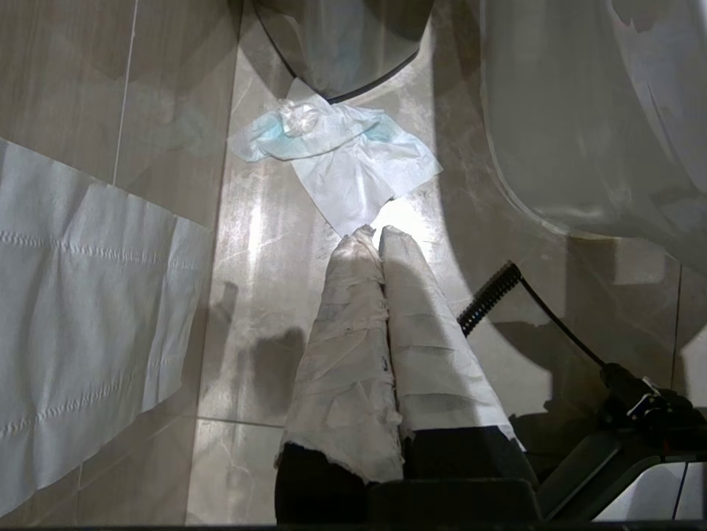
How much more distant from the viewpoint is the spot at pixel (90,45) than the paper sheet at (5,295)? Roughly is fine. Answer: roughly 184mm
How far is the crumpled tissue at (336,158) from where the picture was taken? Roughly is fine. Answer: roughly 640mm
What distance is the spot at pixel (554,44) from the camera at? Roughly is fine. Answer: roughly 478mm
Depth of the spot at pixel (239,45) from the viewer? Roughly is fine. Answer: roughly 660mm
